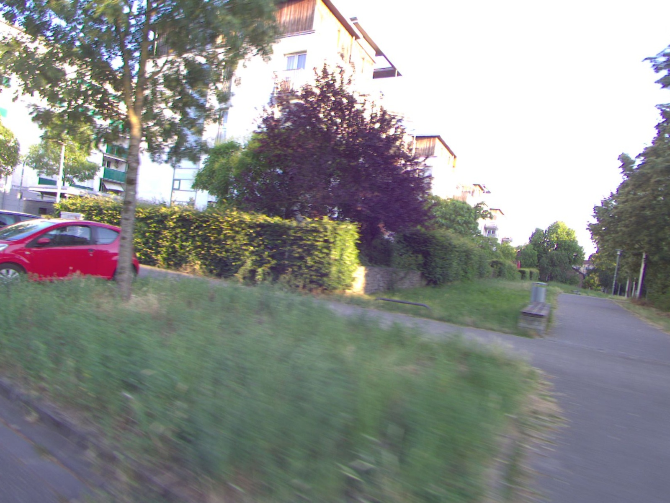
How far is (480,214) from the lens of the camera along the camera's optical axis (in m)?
31.6

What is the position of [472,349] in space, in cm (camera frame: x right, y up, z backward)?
(198, -135, -584)

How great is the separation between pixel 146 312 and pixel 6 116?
4679 cm

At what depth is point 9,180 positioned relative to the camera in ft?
136

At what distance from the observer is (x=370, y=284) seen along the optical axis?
13688 millimetres

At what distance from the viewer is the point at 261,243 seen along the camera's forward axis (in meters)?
12.4

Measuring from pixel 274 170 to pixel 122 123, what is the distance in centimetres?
985

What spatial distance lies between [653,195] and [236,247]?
18067mm

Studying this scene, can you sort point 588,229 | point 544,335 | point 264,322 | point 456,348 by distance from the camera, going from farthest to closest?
point 588,229 > point 544,335 > point 264,322 > point 456,348

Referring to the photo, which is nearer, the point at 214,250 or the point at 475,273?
the point at 214,250

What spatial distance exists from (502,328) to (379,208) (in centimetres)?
539

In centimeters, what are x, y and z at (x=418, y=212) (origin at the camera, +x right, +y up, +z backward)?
(301, 135, -1480)

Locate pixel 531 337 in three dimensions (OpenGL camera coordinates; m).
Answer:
(4.11, -1.73, -8.51)

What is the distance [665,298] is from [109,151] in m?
30.0

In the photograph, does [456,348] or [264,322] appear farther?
[264,322]

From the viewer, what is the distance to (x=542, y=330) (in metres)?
8.72

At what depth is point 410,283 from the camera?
1718cm

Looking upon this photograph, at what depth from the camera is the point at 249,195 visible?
17.5 meters

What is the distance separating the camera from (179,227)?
14268 millimetres

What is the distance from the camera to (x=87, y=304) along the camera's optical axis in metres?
6.10

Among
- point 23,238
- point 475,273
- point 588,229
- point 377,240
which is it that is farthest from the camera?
point 588,229

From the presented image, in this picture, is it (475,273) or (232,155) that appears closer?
(232,155)

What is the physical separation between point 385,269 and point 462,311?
3948 mm
